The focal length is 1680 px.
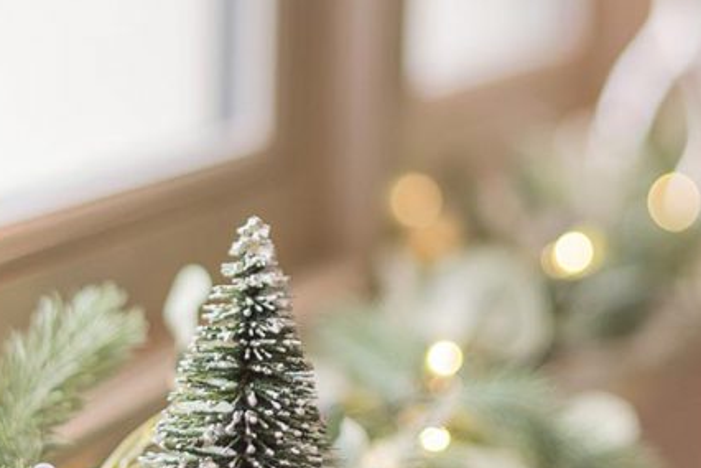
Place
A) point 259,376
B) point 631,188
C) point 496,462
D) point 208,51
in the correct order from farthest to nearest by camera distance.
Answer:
point 631,188 → point 208,51 → point 496,462 → point 259,376

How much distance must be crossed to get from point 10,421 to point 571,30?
93 centimetres

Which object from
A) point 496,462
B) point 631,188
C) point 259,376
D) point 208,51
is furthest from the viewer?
point 631,188

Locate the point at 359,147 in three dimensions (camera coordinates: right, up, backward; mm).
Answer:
(5, 52, -1008)

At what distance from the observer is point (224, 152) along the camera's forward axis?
0.92 meters

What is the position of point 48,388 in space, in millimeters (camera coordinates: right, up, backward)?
(-98, -50, -552)

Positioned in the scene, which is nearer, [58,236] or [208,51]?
[58,236]

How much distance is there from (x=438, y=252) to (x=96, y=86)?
29cm

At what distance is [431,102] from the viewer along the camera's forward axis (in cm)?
113

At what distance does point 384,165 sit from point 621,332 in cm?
18

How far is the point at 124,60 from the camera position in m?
0.85

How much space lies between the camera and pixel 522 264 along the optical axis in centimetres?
100

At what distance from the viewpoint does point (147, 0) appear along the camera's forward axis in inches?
33.9

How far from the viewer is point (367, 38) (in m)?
0.99

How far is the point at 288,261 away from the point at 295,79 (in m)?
0.11

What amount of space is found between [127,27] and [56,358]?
320 millimetres

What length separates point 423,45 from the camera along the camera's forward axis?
3.80ft

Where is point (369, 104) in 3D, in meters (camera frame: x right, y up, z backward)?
(0.01, 0.08, -1.00)

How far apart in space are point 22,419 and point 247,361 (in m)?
0.08

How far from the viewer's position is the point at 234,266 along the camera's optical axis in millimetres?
540

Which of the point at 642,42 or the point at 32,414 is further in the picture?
the point at 642,42

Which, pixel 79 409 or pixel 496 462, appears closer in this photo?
pixel 79 409

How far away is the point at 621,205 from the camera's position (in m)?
1.09
